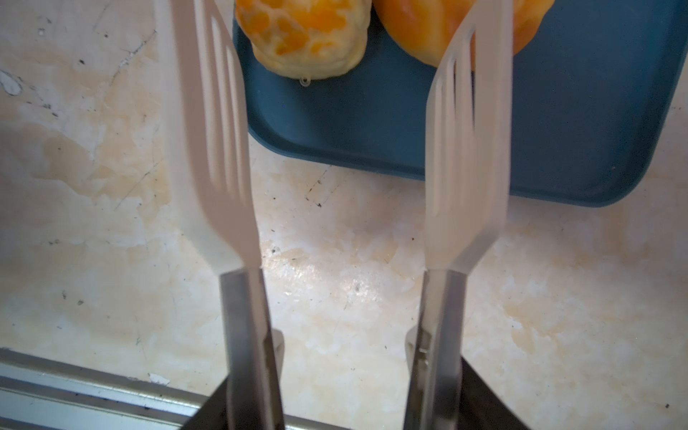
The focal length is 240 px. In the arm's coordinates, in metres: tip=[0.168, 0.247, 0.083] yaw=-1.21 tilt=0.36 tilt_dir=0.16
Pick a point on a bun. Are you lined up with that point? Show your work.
Bun: at (301, 37)
Where the gripper would land: (338, 273)
Gap right in the image ≈ -0.016 m
Gap up in the image ≈ 0.116 m
Image right, in the arm's axes = (cos(yaw), sin(yaw)) = (cos(-1.21), sin(-1.21)) = (0.353, -0.936)
Image up, in the arm's axes = (-sin(yaw), cos(yaw)) = (0.936, 0.353)
Move = gap right * image right + gap up * image up = -0.016 * (0.353, -0.936) + 0.116 * (0.936, 0.353) = (0.103, 0.056) m
Target = tip + move = (0.168, 0.247) + (0.103, 0.056) = (0.271, 0.303) m
Distance to move = sqrt(0.103^2 + 0.056^2) = 0.117 m
Lined up (within 0.02 m)? 0.117 >= 0.02, so no
